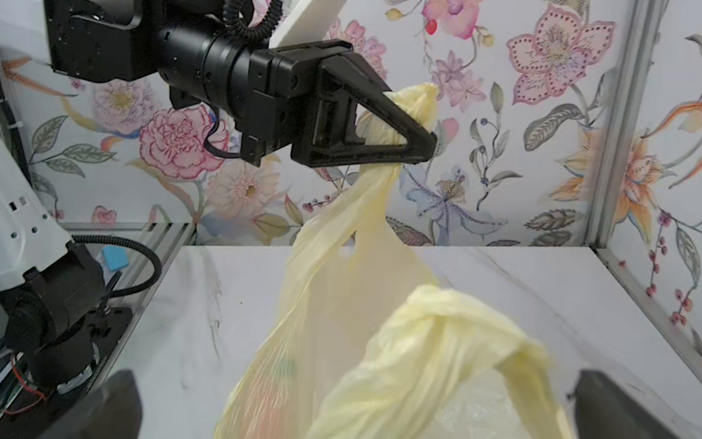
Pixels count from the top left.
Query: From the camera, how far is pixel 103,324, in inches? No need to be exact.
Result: It's 24in away.
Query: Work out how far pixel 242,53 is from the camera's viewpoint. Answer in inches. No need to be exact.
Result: About 10in.
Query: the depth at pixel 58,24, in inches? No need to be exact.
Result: Depth: 11in.
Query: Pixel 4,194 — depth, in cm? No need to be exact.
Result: Estimated at 44cm.
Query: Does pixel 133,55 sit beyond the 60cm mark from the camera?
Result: No.
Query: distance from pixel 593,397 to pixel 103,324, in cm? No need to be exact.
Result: Straight line: 65cm.
